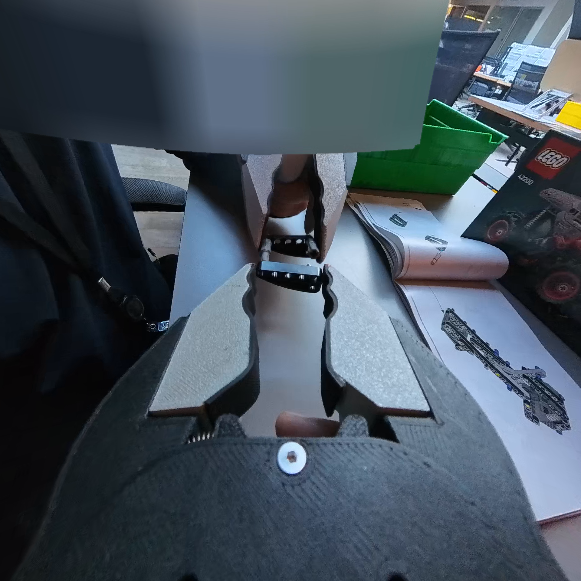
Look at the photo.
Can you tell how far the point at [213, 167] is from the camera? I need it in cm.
37.3 cm.

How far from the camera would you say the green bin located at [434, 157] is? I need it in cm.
37.7 cm.

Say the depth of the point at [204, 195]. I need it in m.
0.322 m.

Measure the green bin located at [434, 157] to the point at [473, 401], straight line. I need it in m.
0.428 m.

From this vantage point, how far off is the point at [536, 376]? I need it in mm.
214 mm.

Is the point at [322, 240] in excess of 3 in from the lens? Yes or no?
Yes.

